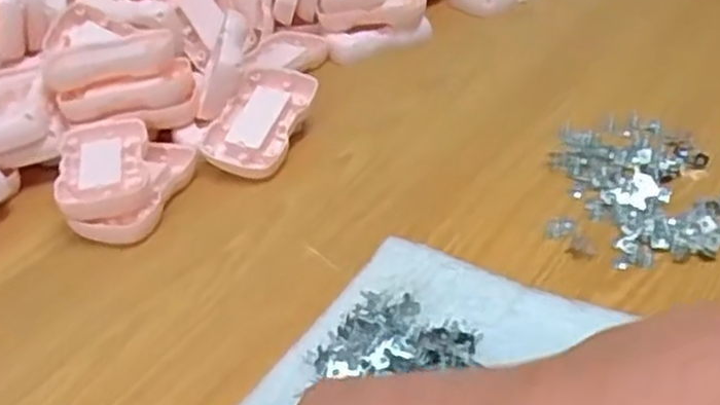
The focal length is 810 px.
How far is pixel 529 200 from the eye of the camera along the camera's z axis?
0.478m

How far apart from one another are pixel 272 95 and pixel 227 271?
0.509 ft

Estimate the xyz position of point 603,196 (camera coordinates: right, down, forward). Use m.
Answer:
(0.141, -0.003, 0.468)

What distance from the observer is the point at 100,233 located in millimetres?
480

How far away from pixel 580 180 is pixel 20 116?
35.7cm

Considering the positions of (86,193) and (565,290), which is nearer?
(565,290)

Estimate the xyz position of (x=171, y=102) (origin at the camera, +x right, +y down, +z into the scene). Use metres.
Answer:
(-0.130, -0.069, 0.555)

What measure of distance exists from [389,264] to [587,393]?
21.4cm

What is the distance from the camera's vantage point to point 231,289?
1.453 feet

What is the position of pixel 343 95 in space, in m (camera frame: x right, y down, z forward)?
(-0.013, -0.080, 0.599)

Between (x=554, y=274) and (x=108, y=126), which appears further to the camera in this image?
(x=108, y=126)

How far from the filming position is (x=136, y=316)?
17.03 inches

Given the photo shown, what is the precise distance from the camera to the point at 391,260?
431mm

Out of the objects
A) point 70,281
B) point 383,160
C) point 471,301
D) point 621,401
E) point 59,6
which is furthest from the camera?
point 59,6

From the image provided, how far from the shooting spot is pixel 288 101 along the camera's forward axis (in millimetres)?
560

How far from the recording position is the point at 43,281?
0.461 meters

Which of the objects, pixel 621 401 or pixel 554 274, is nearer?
pixel 621 401

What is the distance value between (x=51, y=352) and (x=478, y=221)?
0.243 m

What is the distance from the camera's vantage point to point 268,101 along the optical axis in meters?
0.556

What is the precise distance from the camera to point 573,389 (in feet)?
0.732

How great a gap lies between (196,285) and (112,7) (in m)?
0.291

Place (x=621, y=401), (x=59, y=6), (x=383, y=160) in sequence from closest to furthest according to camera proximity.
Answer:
(x=621, y=401) → (x=383, y=160) → (x=59, y=6)

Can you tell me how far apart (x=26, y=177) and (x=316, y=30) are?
25.7 centimetres
